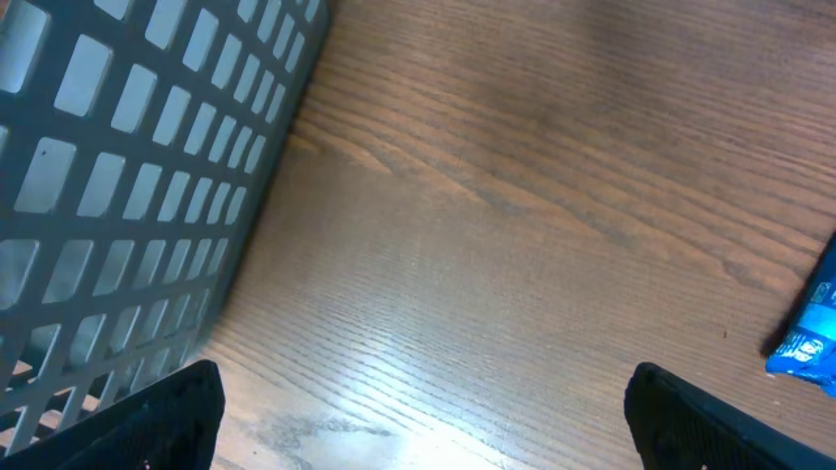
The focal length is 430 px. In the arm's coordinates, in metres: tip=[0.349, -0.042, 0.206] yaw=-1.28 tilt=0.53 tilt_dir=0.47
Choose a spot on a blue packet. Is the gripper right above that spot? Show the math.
Blue packet: at (802, 358)
Where the gripper would land: (449, 301)
Offset right in the picture: about 0.225 m
Offset up in the picture: about -0.031 m
Picture right, in the arm's axes = (cos(yaw), sin(yaw)) = (cos(-1.28), sin(-1.28)) = (0.287, -0.958)
Picture up, in the arm's axes = (-sin(yaw), cos(yaw)) = (0.958, 0.287)
Move = offset right * picture right + offset up * picture up = 0.225 * (0.287, -0.958) + (-0.031) * (0.958, 0.287) = (0.035, -0.224) m
Target = tip + move = (0.349, -0.042) + (0.035, -0.224) = (0.384, -0.266) m
Length of the move = sqrt(0.035^2 + (-0.224)^2) = 0.227 m
Lined up (within 0.02 m)? 0.227 >= 0.02, so no
